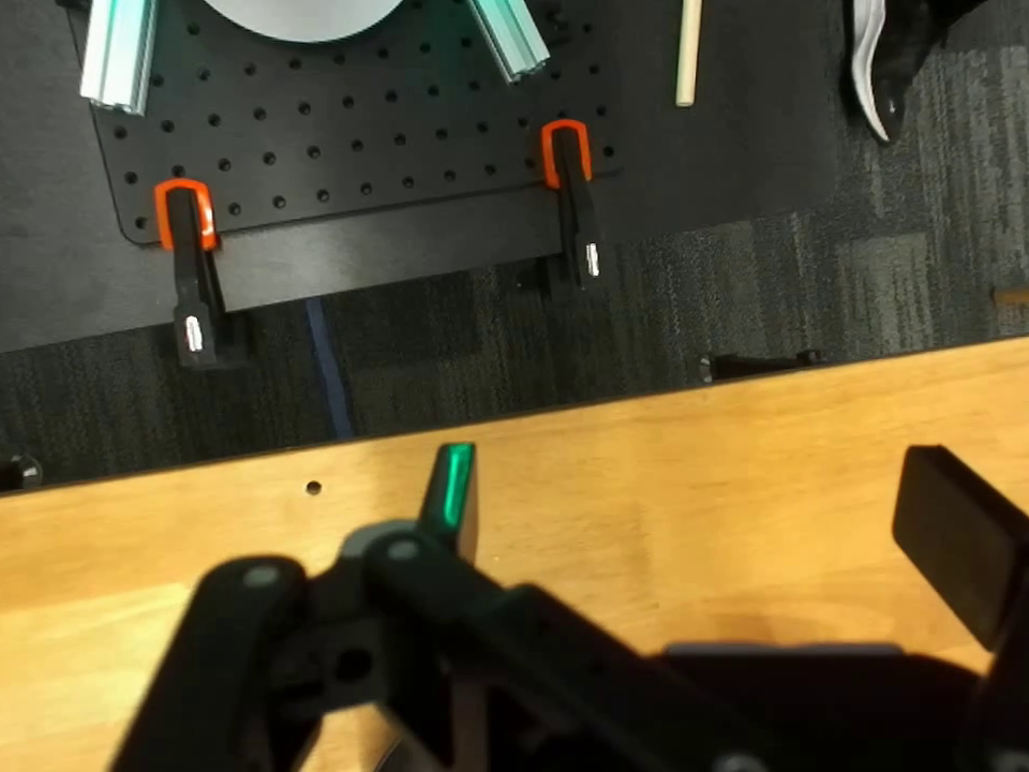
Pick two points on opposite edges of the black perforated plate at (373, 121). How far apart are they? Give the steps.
Real size ≈ 30.3 cm
Edge pixels: (98, 131), (605, 54)
Apparent size = √((605 − 98)² + (131 − 54)²) = 513 px
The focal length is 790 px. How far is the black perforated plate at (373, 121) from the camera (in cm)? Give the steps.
Depth = focal length × real size ÷ apparent size = 790 × 30.3 ÷ 513 = 46.7 cm
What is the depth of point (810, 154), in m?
0.53
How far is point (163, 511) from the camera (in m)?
0.47
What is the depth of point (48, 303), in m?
0.46
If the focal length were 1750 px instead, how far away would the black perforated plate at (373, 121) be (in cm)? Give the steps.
Depth = focal length × real size ÷ apparent size = 1750 × 30.3 ÷ 513 = 103.4 cm
